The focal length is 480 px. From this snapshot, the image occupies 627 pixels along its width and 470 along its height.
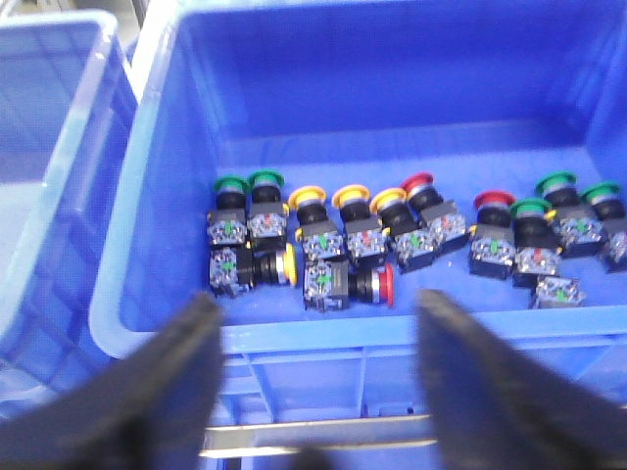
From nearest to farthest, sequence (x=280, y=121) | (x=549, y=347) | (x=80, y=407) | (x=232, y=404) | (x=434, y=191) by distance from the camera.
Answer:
(x=80, y=407)
(x=549, y=347)
(x=232, y=404)
(x=434, y=191)
(x=280, y=121)

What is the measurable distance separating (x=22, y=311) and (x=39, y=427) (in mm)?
244

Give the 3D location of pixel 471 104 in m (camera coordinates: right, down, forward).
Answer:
(0.172, -0.119, 0.526)

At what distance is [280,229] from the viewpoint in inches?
17.43

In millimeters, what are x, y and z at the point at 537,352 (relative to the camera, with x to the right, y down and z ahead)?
(127, 79, 276)

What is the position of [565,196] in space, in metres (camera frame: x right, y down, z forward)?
(0.232, -0.016, 0.447)

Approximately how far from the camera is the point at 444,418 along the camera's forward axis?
0.099 meters

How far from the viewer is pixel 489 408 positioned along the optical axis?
0.267 ft

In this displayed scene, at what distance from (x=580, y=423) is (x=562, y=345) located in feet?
0.736

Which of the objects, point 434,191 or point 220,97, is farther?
point 220,97

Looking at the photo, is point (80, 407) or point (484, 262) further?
point (484, 262)

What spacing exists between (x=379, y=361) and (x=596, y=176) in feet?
1.156

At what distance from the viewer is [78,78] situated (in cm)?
47.6

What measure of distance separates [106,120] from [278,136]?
0.691 ft

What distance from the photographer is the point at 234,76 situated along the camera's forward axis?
483mm

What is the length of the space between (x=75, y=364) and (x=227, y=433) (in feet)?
0.385

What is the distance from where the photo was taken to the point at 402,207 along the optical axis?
1.488 feet

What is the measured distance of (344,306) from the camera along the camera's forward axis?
414 millimetres

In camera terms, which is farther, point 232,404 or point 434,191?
point 434,191

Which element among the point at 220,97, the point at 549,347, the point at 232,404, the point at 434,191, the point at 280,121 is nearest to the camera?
the point at 549,347

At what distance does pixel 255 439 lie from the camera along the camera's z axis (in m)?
0.353

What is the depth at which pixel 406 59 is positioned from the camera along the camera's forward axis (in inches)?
18.70

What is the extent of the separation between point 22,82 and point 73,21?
0.098 metres
